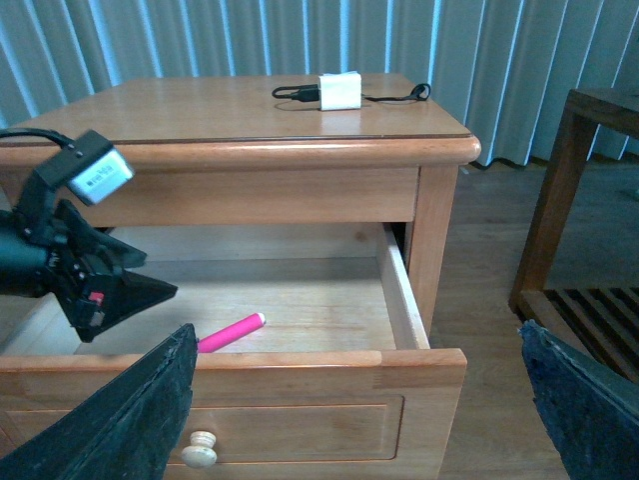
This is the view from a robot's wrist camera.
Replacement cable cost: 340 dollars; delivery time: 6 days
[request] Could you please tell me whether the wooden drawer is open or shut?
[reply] The wooden drawer is open.
[request] Okay, pixel (236, 369) versus the drawer seen at (399, 290): which one's closer to the camera? Answer in a sentence.
[reply] Of pixel (236, 369) and the drawer seen at (399, 290), the camera is closer to pixel (236, 369).
[request] Pixel (333, 403) and pixel (408, 318): which is further from the camera? Answer in a sentence.
[reply] When pixel (333, 403) and pixel (408, 318) are compared by camera distance, the farther is pixel (408, 318).
[request] If I drew a straight line from the marker seen at (232, 333) to the drawer seen at (399, 290), how long would it be? Answer in a sentence.
[reply] The distance from the marker seen at (232, 333) to the drawer seen at (399, 290) is 7.1 inches.
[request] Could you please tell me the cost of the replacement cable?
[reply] The replacement cable costs 340 dollars.
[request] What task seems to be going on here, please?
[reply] The robot seems to be putting a pink stick-like object into a drawer or taking it out.
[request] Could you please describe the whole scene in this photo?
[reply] A wooden piece of furniture has its drawer pulled out, with a bright pink stick-like object lying inside. A white block and a black cable rest on top, and a black robotic device reaches in from the left. Pale blue curtains hang behind, and a dark piece of furniture stands on the right.
[request] How far away from the viewer does the marker seen at (232, 333) sit? Tell me briefly.
[reply] The depth of the marker seen at (232, 333) is 16.4 inches.
